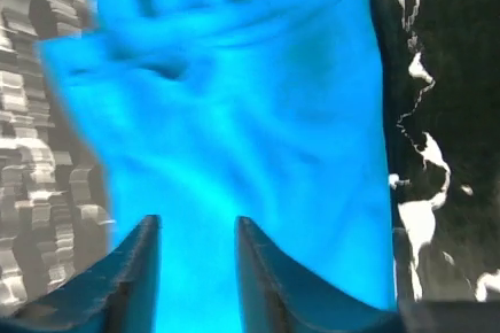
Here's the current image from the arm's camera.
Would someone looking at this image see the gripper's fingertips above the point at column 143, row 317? yes
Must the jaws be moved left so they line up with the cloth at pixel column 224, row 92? no
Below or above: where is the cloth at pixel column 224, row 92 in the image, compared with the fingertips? above
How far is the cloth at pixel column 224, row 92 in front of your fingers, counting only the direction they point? 3.2 in
